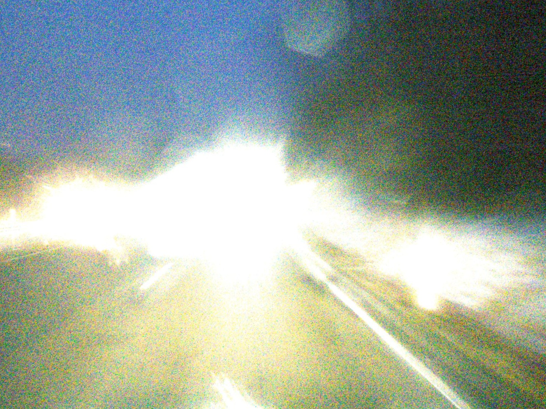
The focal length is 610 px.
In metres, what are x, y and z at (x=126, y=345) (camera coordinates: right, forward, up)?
(-1.53, 6.36, -1.41)

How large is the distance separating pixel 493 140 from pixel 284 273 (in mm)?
6815

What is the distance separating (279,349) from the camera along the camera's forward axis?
6534 millimetres

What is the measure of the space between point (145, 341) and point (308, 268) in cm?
778

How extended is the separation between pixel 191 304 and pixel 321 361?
3.49 m

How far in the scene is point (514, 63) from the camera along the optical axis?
1399 cm

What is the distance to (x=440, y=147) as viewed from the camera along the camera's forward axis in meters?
21.6

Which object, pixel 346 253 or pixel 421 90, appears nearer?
pixel 346 253

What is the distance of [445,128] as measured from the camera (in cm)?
2019

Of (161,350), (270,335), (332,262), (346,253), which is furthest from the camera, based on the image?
(346,253)

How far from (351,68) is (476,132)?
561 inches

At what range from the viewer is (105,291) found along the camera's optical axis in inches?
386

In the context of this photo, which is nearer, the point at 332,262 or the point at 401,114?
the point at 332,262

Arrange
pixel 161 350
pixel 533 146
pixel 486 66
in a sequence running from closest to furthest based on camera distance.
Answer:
pixel 161 350 → pixel 533 146 → pixel 486 66

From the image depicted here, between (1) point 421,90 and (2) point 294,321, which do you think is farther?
(1) point 421,90

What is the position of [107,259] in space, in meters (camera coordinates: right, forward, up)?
(-4.05, 14.90, -1.28)

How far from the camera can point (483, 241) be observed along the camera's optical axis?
11.7 m

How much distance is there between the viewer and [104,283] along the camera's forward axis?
10799 millimetres

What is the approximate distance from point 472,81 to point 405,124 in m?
8.32

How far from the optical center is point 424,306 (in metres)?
9.00

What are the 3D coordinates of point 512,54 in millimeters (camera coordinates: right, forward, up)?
(5650, 14607, 3382)

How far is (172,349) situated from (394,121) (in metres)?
22.3

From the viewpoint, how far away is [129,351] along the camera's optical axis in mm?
6108
